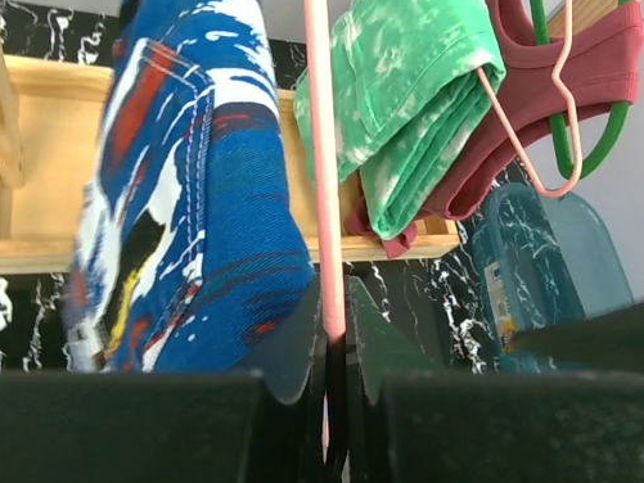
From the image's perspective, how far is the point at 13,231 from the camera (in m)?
0.529

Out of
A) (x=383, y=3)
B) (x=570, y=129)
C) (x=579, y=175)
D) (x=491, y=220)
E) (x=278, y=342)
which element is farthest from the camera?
(x=491, y=220)

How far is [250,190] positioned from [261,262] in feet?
0.090

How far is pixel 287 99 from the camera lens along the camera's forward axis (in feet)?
2.258

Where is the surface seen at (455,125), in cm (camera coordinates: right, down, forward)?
(11.9, -10.4, 43.7)

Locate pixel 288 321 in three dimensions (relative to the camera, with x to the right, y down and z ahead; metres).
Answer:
(-0.007, 0.017, 0.108)

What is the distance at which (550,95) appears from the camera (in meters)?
0.380

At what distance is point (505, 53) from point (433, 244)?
295 mm

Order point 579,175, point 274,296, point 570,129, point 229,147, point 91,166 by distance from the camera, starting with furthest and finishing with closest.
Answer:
1. point 91,166
2. point 570,129
3. point 579,175
4. point 229,147
5. point 274,296

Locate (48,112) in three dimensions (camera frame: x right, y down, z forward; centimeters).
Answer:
(-31.9, -15.1, 59.3)

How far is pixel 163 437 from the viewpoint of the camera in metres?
0.037

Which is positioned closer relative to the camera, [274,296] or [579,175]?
[274,296]

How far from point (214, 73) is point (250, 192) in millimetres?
53

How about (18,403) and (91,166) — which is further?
(91,166)

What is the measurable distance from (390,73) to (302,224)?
0.272 meters

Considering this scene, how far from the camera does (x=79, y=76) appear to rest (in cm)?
58.4

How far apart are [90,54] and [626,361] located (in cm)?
68.6

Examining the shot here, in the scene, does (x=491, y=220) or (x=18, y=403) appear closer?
(x=18, y=403)

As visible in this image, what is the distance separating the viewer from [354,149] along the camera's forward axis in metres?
0.471

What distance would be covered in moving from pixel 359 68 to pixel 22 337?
0.416 m

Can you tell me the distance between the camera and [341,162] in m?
0.491

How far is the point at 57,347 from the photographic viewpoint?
1.667 feet

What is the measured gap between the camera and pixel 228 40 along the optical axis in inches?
7.82
